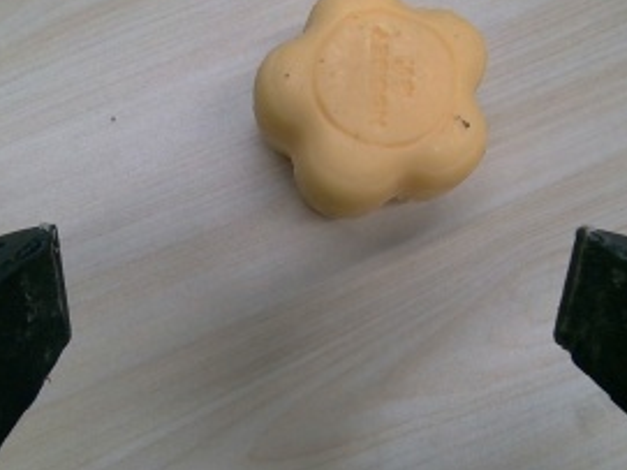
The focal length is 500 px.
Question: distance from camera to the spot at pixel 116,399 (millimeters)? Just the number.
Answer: 144

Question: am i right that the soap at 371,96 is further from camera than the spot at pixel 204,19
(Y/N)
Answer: N.

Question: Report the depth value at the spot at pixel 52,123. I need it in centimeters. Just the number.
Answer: 15.7

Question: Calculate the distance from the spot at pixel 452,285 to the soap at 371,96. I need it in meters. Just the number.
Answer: 0.067

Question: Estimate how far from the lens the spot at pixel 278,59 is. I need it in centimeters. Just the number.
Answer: 13.0

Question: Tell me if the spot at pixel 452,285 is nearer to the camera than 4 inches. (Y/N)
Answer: N.

